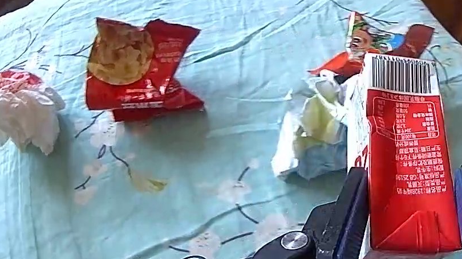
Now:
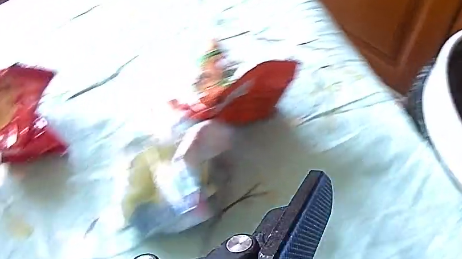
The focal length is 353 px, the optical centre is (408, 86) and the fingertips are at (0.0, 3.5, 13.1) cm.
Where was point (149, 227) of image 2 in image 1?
[316, 167]
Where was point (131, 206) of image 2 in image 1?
[302, 147]
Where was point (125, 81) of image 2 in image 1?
[259, 48]
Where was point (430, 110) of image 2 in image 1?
out of view
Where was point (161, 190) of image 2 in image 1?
[332, 132]
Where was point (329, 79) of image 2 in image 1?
[442, 56]
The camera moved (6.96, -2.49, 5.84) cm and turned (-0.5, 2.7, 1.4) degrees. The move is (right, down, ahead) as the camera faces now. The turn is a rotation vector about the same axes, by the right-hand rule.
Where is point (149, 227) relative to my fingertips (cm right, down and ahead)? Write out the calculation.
Same point in image 1: (316, 167)
Lens distortion: too large to triangulate
Estimated depth ≈ 12.7 cm
Right of the camera ≈ -12.6 cm
Down from the camera ≈ 6.9 cm
Offset = (right, down, depth) - fingertips = (-12.6, 6.9, 12.7) - (0.0, 3.5, 13.1) = (-12.6, 3.4, -0.4) cm
Would closing now pinch that exact spot? no
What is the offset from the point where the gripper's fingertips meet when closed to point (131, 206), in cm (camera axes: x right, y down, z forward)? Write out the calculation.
Same point in image 1: (302, 147)
Lens distortion: too large to triangulate
Estimated depth ≈ 11.8 cm
Right of the camera ≈ -12.8 cm
Down from the camera ≈ 5.5 cm
Offset = (right, down, depth) - fingertips = (-12.8, 5.5, 11.8) - (0.0, 3.5, 13.1) = (-12.8, 2.0, -1.3) cm
Would closing now pinch that exact spot? no
